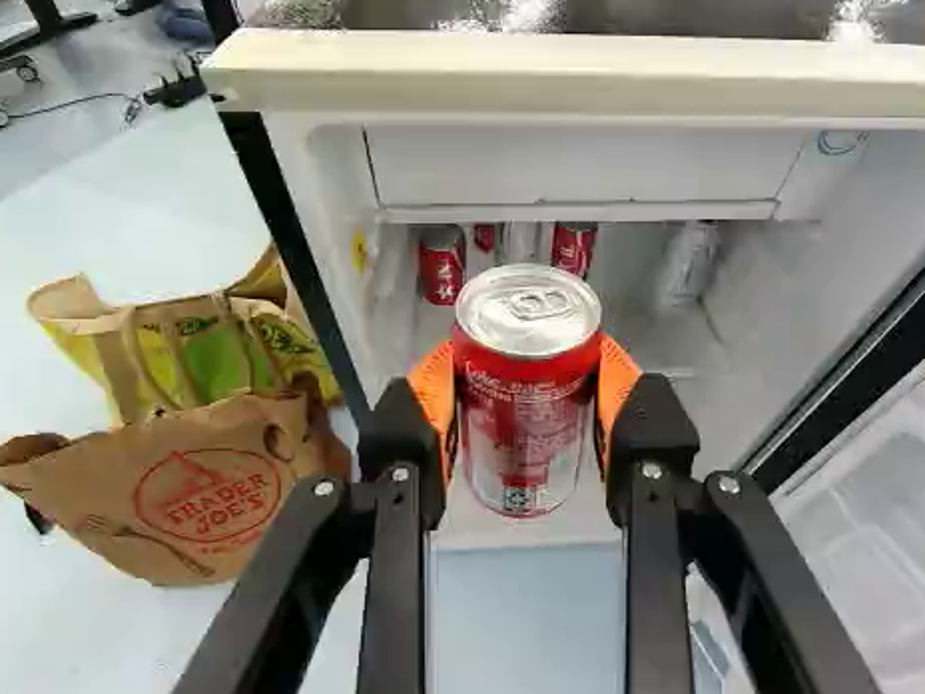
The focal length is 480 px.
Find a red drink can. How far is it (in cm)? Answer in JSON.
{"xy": [527, 330], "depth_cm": 16.1}
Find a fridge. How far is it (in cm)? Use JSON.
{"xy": [908, 347], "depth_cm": 33.6}
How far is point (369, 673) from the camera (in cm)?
8.4
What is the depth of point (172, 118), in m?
1.723
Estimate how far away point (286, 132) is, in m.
0.240
